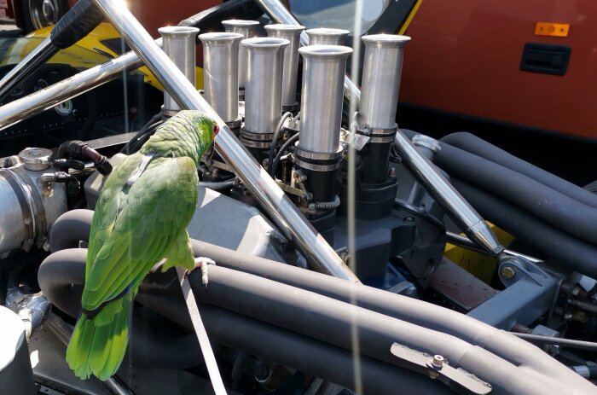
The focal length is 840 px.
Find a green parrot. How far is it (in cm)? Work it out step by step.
Position in the image: (138, 236)
Edges: (79, 377), (192, 111)
Size in pixels = sqrt((192 - 79)**2 + (377 - 111)**2) = 289 px
True size ~ 33.0 cm
Depth = focal length * true size / size in pixels = 840 * 33.0 / 289 = 95.9 cm
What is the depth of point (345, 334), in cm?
89.7
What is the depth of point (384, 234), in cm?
124.7
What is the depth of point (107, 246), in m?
0.94
